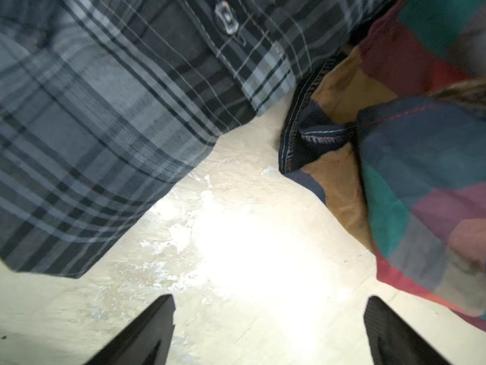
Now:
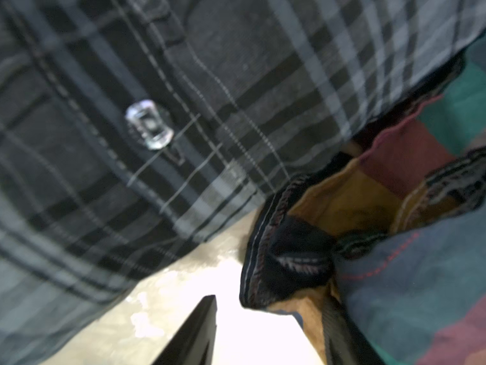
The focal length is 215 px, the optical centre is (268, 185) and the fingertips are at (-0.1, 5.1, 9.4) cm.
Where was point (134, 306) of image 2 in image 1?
[203, 185]
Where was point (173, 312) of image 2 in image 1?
[231, 190]
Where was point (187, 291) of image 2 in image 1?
[238, 173]
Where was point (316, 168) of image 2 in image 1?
[329, 52]
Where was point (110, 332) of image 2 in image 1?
[185, 206]
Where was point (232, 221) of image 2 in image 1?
[274, 96]
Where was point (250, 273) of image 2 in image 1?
[285, 153]
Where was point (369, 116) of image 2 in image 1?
[364, 12]
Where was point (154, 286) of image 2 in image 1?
[216, 169]
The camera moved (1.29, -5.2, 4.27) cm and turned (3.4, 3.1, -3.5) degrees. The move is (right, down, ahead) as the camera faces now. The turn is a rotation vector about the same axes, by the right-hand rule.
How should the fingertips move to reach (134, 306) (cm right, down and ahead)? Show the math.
In image 1: (203, 185)
Lens distortion: small
Without the rotation = (203, 185) rotated by (-3.4, -3.1, 3.5) degrees = (190, 193)
Parallax in y = 193 − 306 = -113 px
Pixels from centre = 193 − 185 = 8 px
Depth = (focal length × move down − pixels from centre × move ahead) / parallax = (215 × (-5.2) − 8 × 4.27) / (-113) = (-1118 − 34.16) / (-113) = -1152.16 / (-113) = 10.2 cm
Right of the camera ≈ -6.3 cm
Down from the camera ≈ 5.4 cm
From the fingertips = (right, down, depth) − fingertips = (-6.3, 5.4, 10.2) − (-0.1, 5.1, 9.4) = (-6.2, 0.3, 0.8) cm
Between the fingers? no
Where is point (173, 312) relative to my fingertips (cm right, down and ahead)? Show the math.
In image 1: (231, 190)
Lens distortion: small
Without the rotation = (231, 190) rotated by (-3.4, -3.1, 3.5) degrees = (218, 200)
Parallax in y = 200 − 312 = -112 px
Pixels from centre = 200 − 185 = 15 px
Depth = (focal length × move down − pixels from centre × move ahead) / parallax = (215 × (-5.2) − 15 × 4.27) / (-112) = (-1118 − 64.05) / (-112) = -1182.05 / (-112) = 10.6 cm
Right of the camera ≈ -4.6 cm
Down from the camera ≈ 5.9 cm
From the fingertips = (right, down, depth) − fingertips = (-4.6, 5.9, 10.6) − (-0.1, 5.1, 9.4) = (-4.5, 0.8, 1.2) cm
Between the fingers? maybe
